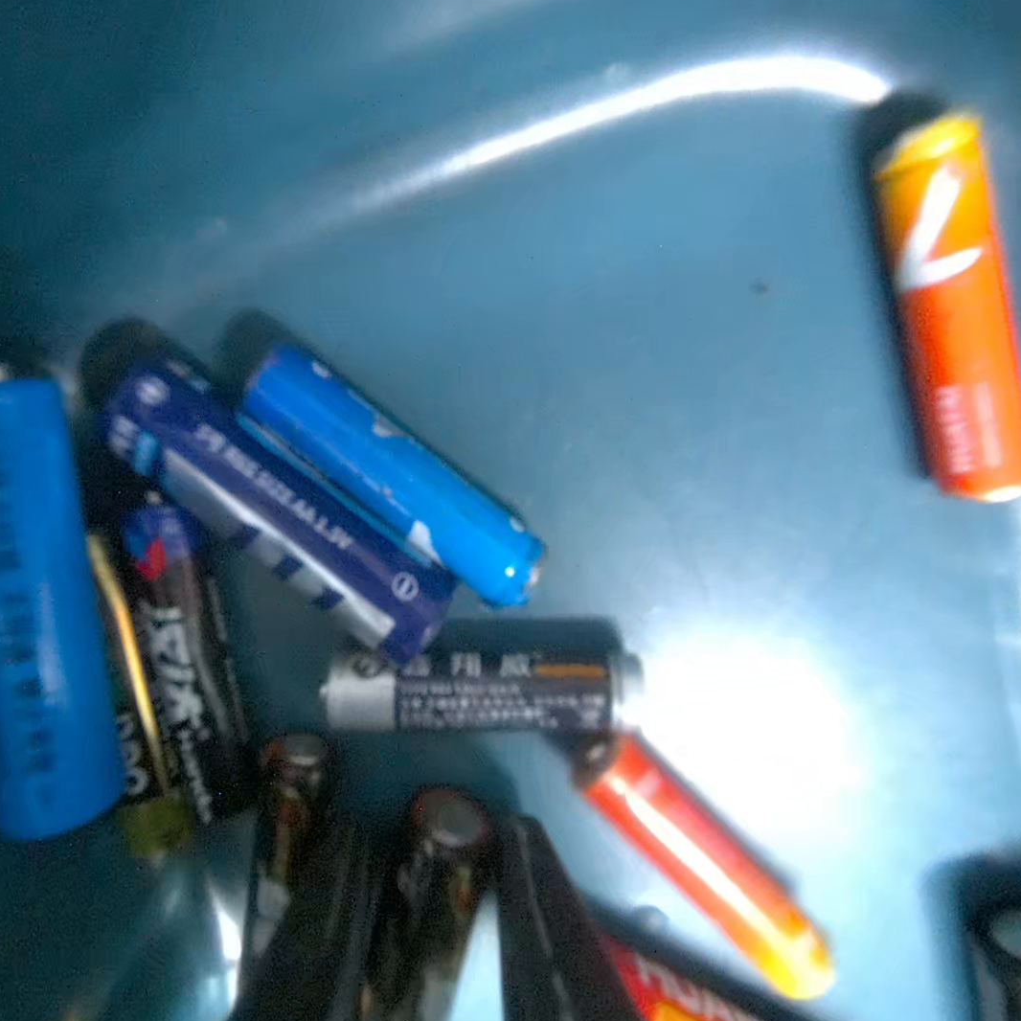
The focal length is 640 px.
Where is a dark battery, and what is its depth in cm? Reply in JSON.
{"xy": [456, 688], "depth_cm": 8.7}
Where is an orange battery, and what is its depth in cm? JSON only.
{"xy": [935, 173], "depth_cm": 7.5}
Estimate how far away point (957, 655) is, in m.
0.091
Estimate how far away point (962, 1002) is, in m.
0.098
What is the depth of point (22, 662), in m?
0.074
